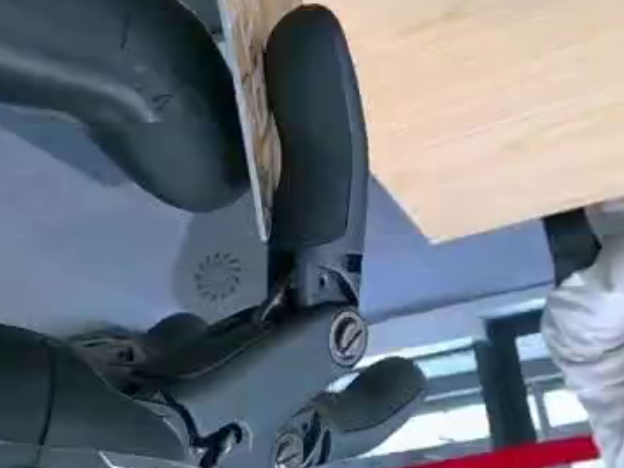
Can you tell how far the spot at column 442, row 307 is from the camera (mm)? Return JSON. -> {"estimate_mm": 3325}
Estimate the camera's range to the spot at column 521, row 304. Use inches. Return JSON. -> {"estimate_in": 129.3}
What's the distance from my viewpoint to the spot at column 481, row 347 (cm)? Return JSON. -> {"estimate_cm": 352.7}
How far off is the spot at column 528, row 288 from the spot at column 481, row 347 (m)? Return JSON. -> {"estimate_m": 0.474}
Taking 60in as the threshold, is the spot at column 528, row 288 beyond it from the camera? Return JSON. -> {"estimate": true}
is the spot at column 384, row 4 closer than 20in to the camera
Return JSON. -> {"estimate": true}
